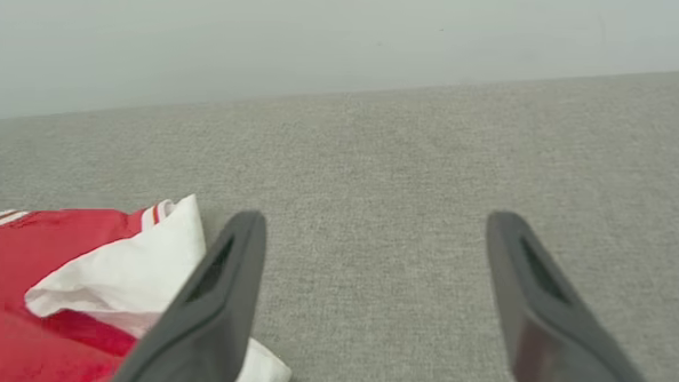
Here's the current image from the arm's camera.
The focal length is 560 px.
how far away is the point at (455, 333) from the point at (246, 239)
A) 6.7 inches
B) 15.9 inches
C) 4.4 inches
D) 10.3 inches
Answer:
A
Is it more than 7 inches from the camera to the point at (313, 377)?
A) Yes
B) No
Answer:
A
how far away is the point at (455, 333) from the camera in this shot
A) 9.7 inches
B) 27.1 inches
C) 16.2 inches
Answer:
A
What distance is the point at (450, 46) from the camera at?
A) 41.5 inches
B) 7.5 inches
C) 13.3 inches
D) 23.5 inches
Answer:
D
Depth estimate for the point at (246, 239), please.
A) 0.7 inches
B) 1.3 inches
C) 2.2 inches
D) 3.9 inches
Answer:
D
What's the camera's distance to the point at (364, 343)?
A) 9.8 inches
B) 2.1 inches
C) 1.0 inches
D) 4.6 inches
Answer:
A
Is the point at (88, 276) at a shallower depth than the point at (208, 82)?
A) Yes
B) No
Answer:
A
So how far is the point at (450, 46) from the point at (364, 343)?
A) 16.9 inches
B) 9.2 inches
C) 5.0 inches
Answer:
A
